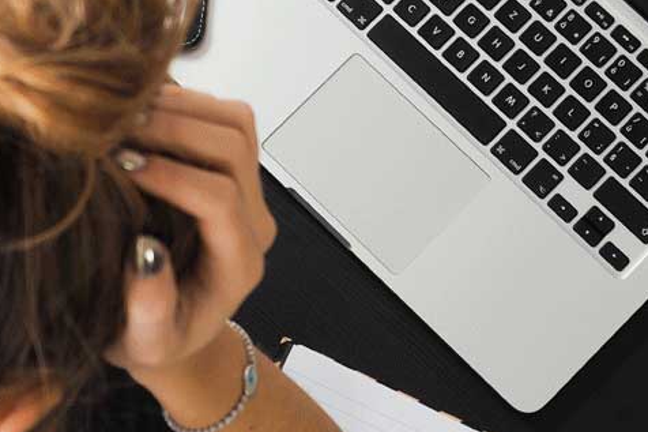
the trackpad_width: 106 mm.
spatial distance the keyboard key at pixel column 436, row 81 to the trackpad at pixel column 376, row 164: 59 mm.
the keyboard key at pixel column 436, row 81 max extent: 94 mm.
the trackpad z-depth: 763 mm.
